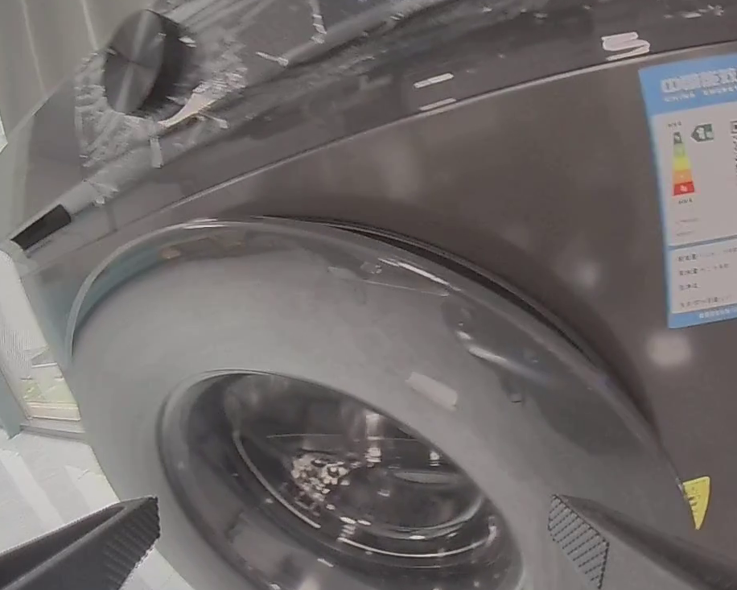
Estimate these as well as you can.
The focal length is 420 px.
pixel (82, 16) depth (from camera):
65.3cm.
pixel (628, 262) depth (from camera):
15.9cm.
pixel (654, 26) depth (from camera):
12.2cm.
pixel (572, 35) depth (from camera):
13.3cm.
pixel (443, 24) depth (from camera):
14.4cm.
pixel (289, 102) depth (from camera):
17.9cm.
